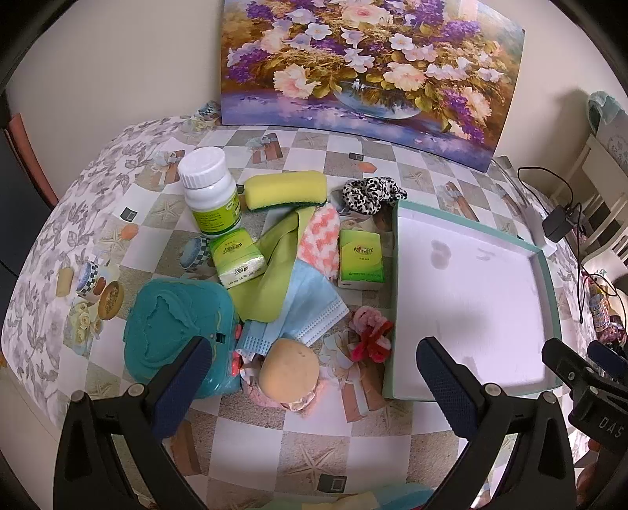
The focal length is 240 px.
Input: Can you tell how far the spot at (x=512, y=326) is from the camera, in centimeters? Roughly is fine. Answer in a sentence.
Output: The distance between the lens and the spot at (x=512, y=326) is 23 centimeters.
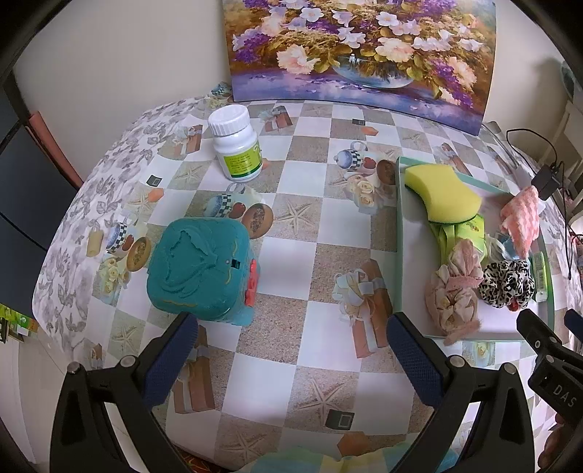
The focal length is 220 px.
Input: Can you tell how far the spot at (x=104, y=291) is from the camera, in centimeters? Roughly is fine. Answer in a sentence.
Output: The distance between the lens and the spot at (x=104, y=291) is 24 centimeters.
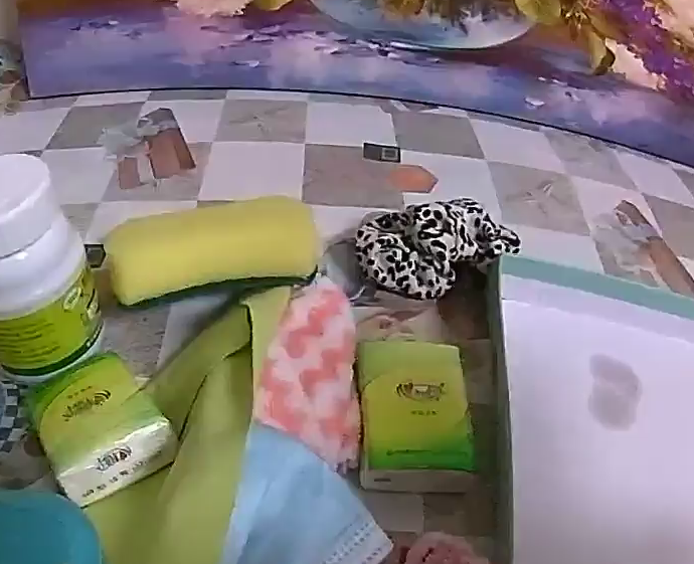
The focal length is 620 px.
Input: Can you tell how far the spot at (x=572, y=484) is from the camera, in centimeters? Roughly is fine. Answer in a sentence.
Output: The distance between the lens and the spot at (x=572, y=484) is 25 centimeters.
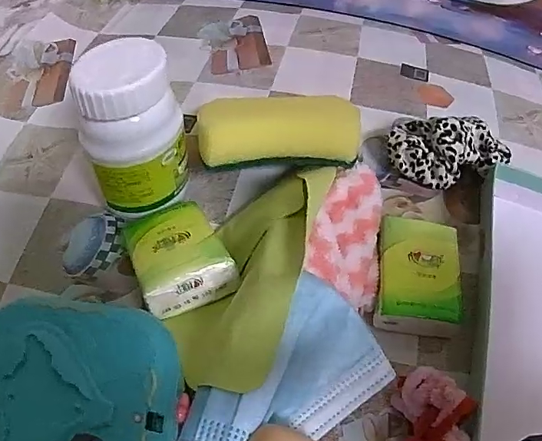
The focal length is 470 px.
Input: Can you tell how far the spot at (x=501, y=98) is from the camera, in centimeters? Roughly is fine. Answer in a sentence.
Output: The distance between the lens and the spot at (x=501, y=98) is 37 centimeters.
